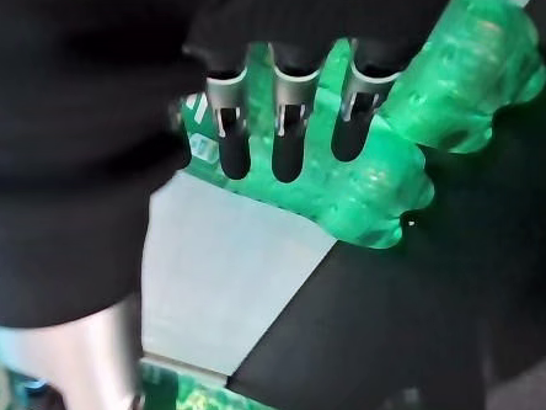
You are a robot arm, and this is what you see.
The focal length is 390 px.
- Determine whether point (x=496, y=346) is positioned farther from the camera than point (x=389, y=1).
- yes
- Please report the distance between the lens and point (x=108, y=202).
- 5.4 centimetres
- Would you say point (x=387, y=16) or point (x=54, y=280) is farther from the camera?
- point (x=387, y=16)
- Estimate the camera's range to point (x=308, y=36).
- 7.6 centimetres
